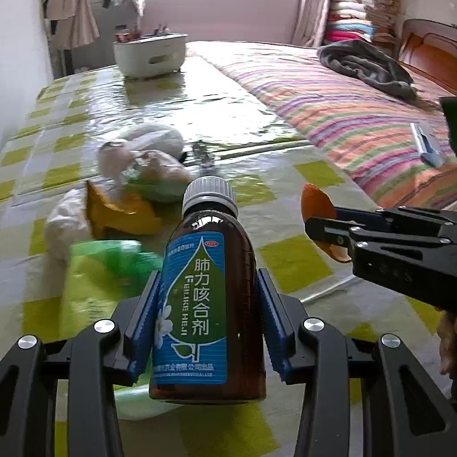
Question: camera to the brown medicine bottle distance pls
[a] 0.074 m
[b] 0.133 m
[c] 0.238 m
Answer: a

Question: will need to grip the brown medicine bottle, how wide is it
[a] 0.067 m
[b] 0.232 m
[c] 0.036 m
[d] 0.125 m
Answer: c

